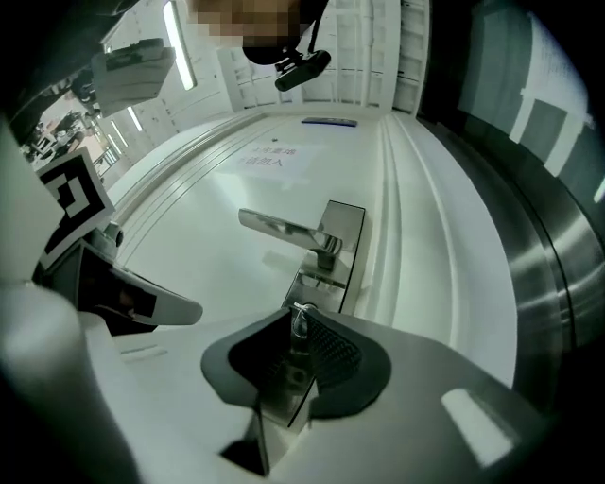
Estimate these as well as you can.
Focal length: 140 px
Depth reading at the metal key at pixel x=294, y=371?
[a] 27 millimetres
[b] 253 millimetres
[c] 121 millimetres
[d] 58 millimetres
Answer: [c] 121 millimetres
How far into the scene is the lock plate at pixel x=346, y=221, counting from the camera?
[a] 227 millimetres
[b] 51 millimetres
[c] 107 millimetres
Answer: [a] 227 millimetres
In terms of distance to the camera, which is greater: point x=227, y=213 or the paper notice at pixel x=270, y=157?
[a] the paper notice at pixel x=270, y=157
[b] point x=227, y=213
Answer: [a] the paper notice at pixel x=270, y=157
